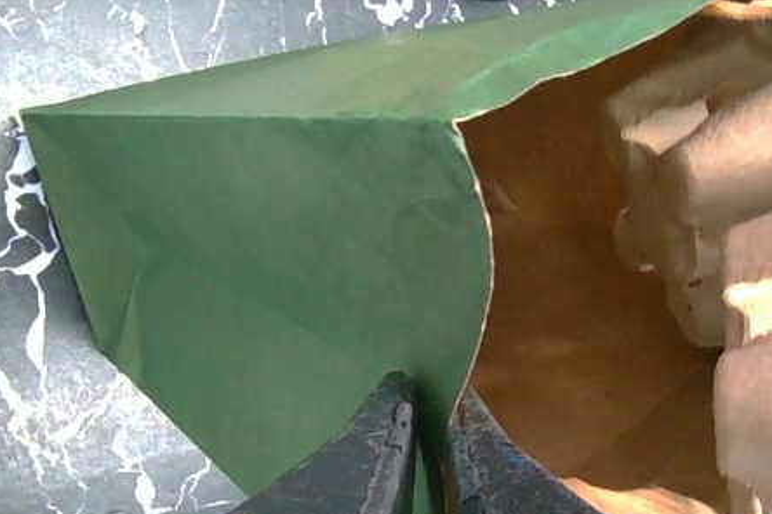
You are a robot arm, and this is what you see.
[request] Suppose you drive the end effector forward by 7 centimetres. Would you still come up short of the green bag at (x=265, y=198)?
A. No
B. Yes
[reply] A
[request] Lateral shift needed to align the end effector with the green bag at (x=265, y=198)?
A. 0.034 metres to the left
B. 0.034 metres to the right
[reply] A
